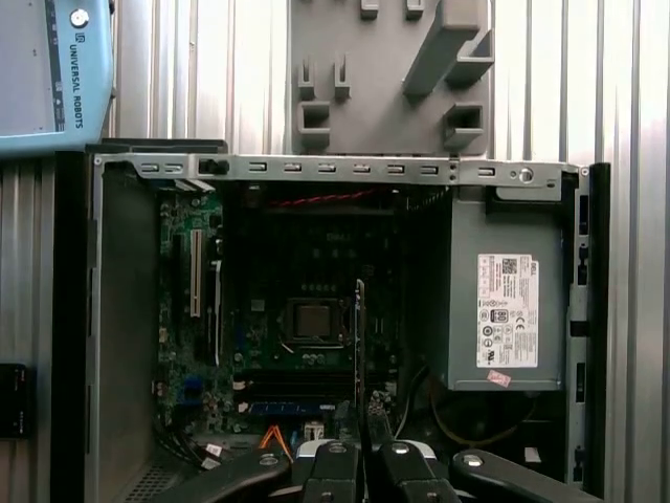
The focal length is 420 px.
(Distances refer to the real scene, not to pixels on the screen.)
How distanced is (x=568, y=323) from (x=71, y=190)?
1.101ft

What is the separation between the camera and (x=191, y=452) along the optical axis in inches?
14.02

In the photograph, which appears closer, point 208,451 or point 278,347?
point 208,451

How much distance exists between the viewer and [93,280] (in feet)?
0.874

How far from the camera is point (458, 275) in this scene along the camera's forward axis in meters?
0.282

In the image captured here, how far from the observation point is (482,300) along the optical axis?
28.2 cm

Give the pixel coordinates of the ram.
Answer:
(361, 335)

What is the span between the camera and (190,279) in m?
0.412

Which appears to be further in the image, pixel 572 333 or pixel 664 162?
pixel 664 162

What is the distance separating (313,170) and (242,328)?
8.38 inches

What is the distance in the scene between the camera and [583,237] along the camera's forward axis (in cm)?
27.4

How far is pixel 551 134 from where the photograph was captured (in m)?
0.440

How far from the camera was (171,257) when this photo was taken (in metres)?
0.414

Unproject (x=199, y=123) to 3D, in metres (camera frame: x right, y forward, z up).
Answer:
(-0.140, 0.431, 0.139)

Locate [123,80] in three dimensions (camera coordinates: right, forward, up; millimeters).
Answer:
(-220, 429, 184)

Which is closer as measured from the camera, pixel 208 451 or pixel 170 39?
pixel 208 451

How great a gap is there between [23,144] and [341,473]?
445 millimetres

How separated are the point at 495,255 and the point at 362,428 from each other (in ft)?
0.598
